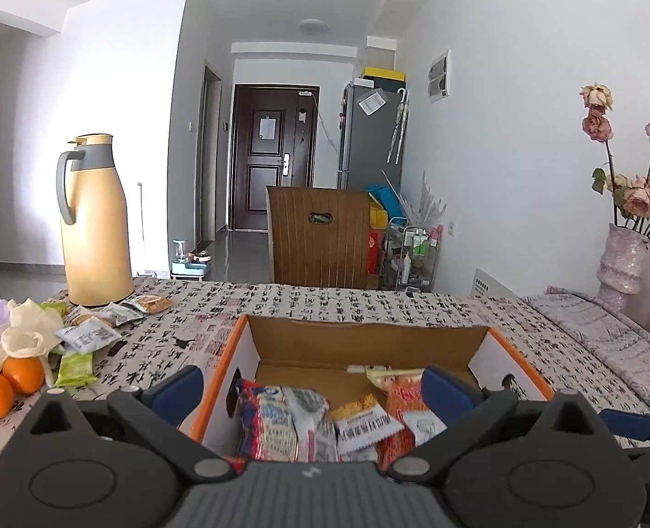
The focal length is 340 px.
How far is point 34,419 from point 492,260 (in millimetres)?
1631

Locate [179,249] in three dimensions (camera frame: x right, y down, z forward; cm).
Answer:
(-122.6, -13.2, 272.4)

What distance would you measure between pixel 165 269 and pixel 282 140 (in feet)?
8.659

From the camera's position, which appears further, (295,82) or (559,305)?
(295,82)

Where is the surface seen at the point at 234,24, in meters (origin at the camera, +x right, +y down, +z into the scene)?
(-0.995, -2.769, 3.129)

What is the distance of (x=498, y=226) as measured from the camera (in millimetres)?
1409

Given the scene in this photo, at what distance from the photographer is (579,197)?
0.876 m

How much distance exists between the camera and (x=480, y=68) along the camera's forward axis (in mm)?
1469

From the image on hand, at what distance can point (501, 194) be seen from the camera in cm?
138.6

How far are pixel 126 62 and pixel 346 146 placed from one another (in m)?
2.061

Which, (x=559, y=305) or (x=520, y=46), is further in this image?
(x=520, y=46)

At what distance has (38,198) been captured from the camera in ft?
7.513

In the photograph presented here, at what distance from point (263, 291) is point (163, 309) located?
200mm

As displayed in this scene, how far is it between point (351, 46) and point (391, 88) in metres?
1.550

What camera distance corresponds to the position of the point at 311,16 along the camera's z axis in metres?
2.925

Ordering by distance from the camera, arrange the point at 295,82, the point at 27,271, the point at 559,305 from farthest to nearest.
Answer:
the point at 295,82 → the point at 27,271 → the point at 559,305

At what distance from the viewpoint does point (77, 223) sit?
1.523 ft

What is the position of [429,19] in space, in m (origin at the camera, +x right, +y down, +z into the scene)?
(0.835, -1.939, 2.098)

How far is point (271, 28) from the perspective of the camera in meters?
3.281

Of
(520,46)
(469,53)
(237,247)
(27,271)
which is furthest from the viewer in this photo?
(237,247)

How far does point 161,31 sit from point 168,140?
3.176 ft

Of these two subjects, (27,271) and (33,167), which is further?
(27,271)

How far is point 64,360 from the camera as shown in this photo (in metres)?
0.315
